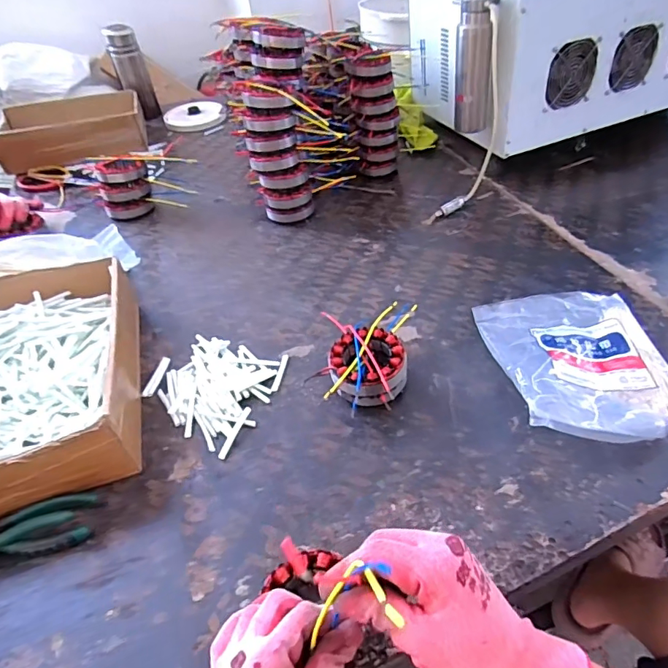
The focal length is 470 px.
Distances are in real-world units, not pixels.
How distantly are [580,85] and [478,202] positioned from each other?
310 mm

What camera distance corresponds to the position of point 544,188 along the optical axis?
870 mm

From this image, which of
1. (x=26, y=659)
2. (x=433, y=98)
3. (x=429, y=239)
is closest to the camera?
(x=26, y=659)

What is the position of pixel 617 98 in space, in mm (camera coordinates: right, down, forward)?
(580, -481, 879)

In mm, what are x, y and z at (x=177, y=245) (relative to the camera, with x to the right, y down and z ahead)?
(-267, -157, 858)

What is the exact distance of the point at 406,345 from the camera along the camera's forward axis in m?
0.62

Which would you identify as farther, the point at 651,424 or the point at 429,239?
the point at 429,239

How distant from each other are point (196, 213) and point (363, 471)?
64.9 cm

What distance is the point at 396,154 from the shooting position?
94.8 cm

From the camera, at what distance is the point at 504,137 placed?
85.1 cm

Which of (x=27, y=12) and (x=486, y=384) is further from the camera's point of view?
(x=27, y=12)

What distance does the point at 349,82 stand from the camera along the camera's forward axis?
855 millimetres

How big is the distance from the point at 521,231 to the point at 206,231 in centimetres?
56.3

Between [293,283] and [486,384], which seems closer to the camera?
[486,384]

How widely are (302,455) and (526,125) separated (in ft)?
2.43

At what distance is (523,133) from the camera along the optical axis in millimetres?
854

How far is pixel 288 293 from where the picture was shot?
74.1cm

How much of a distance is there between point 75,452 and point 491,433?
41.4cm

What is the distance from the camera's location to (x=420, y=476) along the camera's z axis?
478mm

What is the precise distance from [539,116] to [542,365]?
1.949ft

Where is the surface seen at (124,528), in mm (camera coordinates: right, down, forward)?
(-198, 187, 486)

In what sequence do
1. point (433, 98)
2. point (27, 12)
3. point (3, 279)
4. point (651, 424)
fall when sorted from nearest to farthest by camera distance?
point (651, 424)
point (3, 279)
point (433, 98)
point (27, 12)

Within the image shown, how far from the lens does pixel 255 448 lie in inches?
20.89
